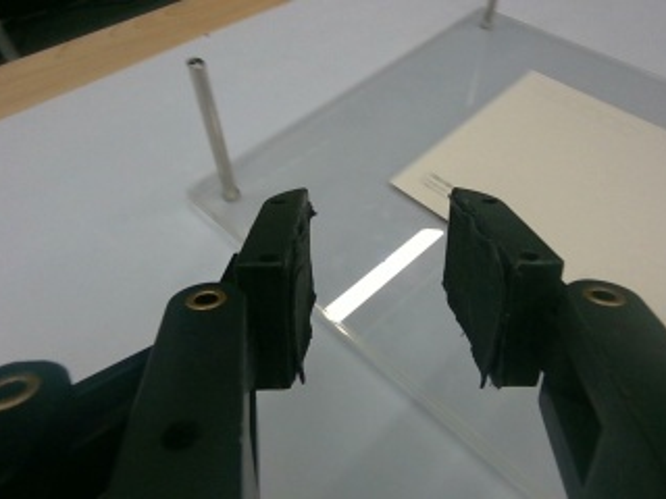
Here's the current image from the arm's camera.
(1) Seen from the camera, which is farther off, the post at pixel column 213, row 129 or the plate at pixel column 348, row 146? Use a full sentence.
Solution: When the post at pixel column 213, row 129 and the plate at pixel column 348, row 146 are compared by camera distance, the farther is the plate.
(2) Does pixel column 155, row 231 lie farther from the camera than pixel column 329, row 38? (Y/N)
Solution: N
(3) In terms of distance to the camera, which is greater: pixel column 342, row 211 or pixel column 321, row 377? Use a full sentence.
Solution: Of pixel column 342, row 211 and pixel column 321, row 377, the more distant from the viewpoint is pixel column 342, row 211.
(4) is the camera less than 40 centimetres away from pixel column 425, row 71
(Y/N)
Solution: Y
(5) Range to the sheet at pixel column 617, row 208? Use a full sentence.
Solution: Along the camera's viewing axis, the sheet at pixel column 617, row 208 is 20.4 centimetres out.
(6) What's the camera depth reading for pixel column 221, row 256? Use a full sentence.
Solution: By my estimate, pixel column 221, row 256 is 19.4 centimetres from the camera.
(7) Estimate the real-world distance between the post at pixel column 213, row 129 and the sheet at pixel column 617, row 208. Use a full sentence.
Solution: A straight line from the post at pixel column 213, row 129 to the sheet at pixel column 617, row 208 would be 18.5 centimetres long.
